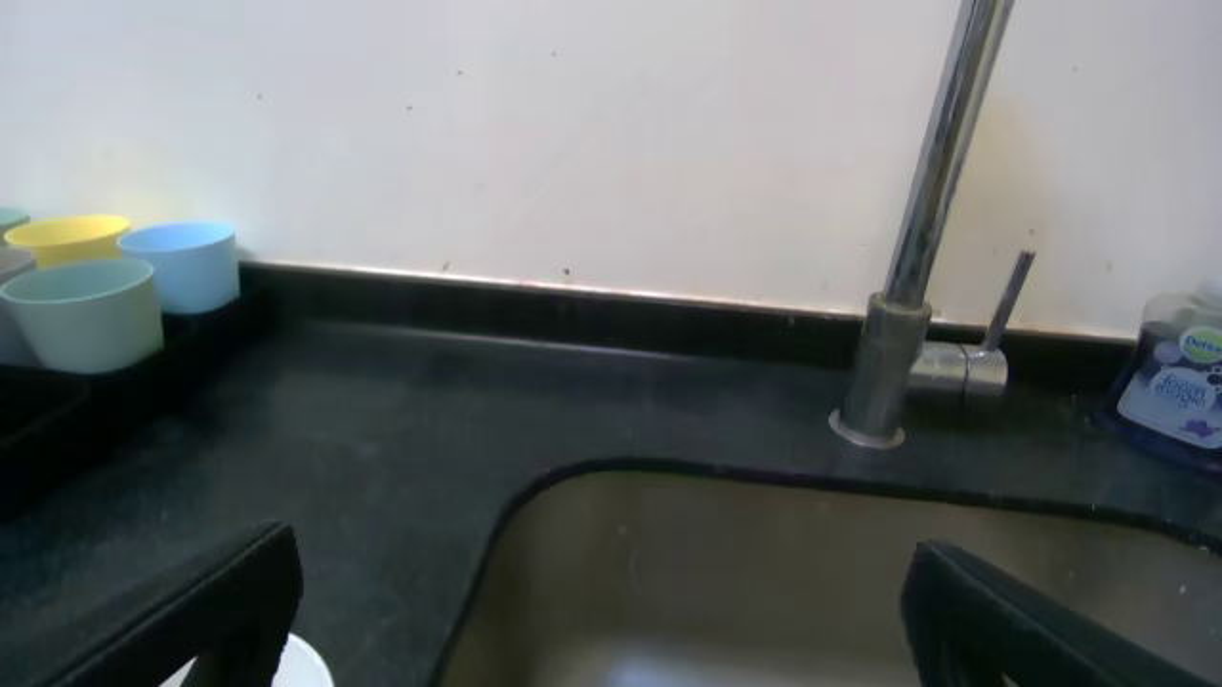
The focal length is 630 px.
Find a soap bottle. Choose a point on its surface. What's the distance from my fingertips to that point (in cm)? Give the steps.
Where the fingertips would meet: at (609, 541), depth ≈ 9.9 cm
Soap bottle: at (1165, 403), depth ≈ 39.8 cm
Ahead = object depth - fingertip depth = 39.8 - 9.9 = 29.9 cm
Right of the fingertips ≈ 35.7 cm
Down from the fingertips ≈ 0.4 cm
Distance = sqrt(ahead^2 + right^2 + down^2) = sqrt(29.9^2 + 35.7^2 + 0.4^2) = 46.6 cm
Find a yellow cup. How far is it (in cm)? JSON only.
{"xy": [65, 239], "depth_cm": 47.5}
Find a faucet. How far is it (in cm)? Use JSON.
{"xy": [902, 363], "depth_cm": 37.0}
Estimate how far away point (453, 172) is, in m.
0.470
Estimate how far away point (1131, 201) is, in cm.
42.5
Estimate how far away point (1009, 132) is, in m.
0.415
